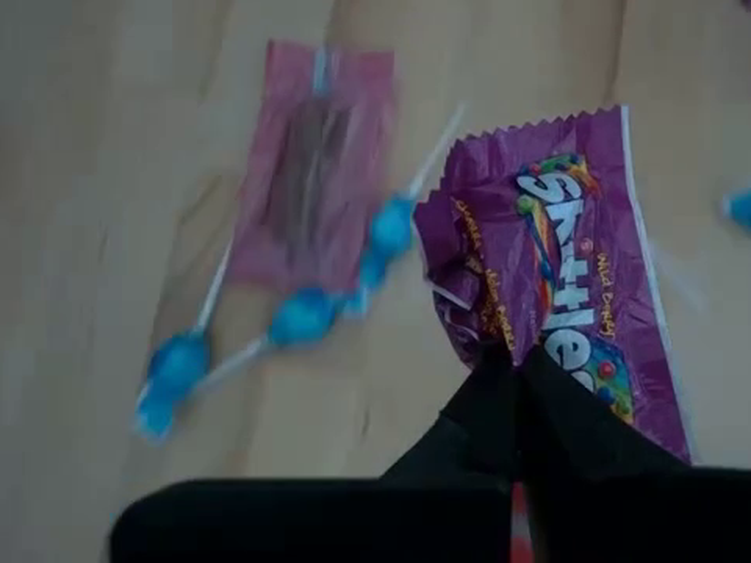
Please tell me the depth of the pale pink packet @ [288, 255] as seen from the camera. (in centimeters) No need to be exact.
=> 22 cm
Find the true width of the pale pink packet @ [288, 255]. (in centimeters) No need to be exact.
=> 6 cm
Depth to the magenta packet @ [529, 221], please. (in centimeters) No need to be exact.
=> 10 cm
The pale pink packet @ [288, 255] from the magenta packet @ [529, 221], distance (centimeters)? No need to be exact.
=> 15 cm
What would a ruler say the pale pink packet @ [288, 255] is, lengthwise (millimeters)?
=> 112 mm
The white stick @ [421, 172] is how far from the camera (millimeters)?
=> 229 mm
